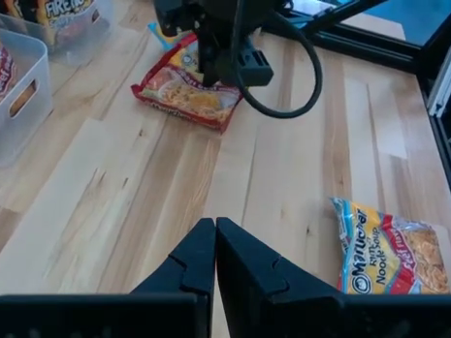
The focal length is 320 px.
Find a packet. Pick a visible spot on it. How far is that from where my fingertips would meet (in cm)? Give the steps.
Where the fingertips would meet: at (213, 231), depth ≈ 11.0 cm
Packet: at (393, 265), depth ≈ 31.0 cm
Forward = object depth − fingertip depth = 31.0 − 11.0 = 20.0 cm
Right of the fingertips ≈ 19.8 cm
Down from the fingertips ≈ 7.0 cm
Total distance = √(forward² + right² + down²) = √(20.0² + 19.8² + 7.0²) = 29.0 cm
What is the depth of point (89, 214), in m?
0.331
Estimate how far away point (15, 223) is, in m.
0.314
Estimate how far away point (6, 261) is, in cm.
29.1
